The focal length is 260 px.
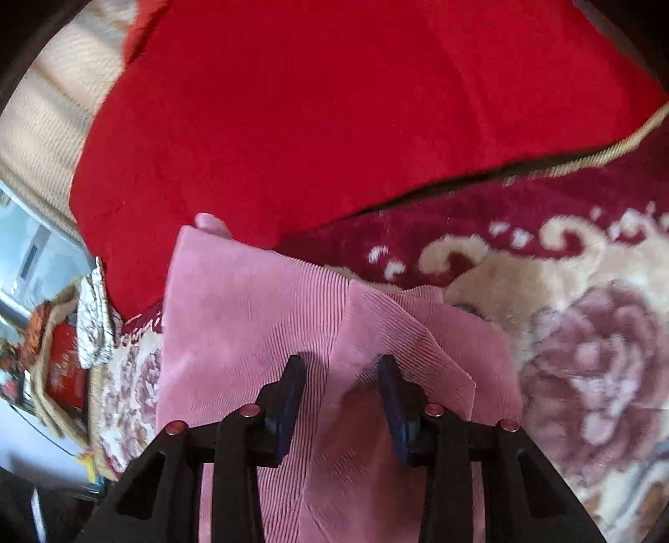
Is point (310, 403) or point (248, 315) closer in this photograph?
point (310, 403)

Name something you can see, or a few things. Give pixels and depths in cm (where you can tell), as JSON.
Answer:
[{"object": "white patterned cloth", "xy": [98, 330]}, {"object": "blanket", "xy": [586, 334]}, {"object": "garment", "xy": [251, 318], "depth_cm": 13.7}]

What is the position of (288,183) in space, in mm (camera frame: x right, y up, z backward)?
(-62, 136, -292)

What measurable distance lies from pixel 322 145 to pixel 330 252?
0.416 feet

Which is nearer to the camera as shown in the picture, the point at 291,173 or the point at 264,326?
the point at 264,326

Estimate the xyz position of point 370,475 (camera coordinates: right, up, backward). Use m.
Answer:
(0.014, -0.079, -0.091)

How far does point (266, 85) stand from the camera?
23.2 centimetres

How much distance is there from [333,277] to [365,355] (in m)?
0.042

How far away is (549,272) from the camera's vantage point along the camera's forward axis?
0.452 ft

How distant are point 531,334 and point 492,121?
20.6 cm

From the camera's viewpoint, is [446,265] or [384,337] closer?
[384,337]

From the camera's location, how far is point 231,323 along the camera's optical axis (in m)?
0.139

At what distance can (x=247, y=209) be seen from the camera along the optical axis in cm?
32.6

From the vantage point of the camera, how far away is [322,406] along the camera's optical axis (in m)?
0.113

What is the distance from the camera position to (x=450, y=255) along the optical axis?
18.7cm

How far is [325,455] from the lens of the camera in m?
0.099

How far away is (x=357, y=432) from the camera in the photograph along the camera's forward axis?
104 millimetres

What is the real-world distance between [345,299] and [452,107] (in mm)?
225
